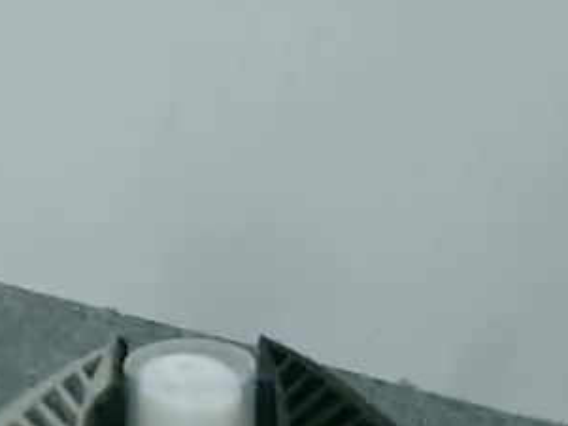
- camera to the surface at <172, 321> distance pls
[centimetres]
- 54.2 cm or so.
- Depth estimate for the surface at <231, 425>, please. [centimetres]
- The camera is 12.5 cm from the surface at <231, 425>.
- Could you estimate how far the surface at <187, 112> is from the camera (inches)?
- Approximately 18.3 in.
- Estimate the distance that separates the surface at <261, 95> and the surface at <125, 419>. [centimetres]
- Straight line: 35.0 cm.
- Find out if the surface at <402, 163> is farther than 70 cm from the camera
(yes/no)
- No.
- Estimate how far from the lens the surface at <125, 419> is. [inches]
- Depth: 4.9 in.
